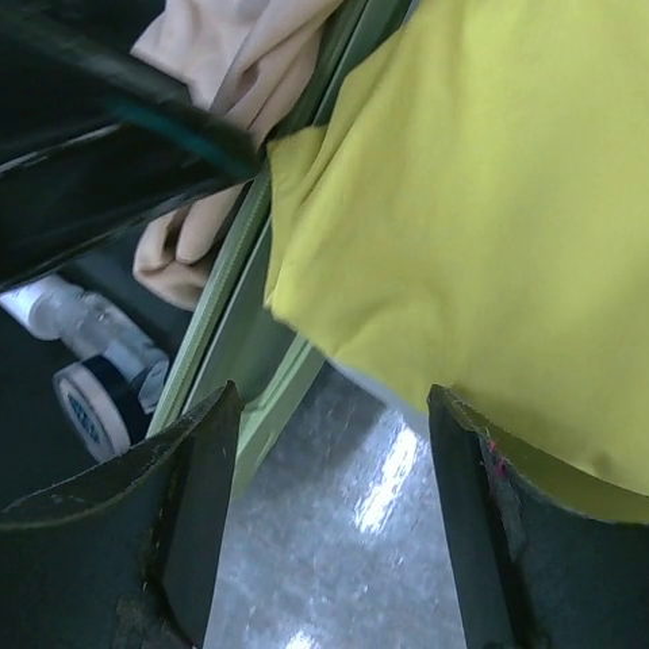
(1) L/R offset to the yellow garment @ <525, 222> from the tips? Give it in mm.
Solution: Something like 53 millimetres to the right.
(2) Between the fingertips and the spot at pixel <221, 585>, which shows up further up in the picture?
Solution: The fingertips are further up in the picture.
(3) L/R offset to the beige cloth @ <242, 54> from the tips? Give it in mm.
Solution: Something like 26 millimetres to the left.
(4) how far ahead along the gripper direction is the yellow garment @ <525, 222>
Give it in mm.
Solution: Looks like 35 millimetres.
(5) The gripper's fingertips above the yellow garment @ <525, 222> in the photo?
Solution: No.
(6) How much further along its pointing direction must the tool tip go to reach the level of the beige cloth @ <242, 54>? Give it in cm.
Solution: Still 7.8 centimetres.
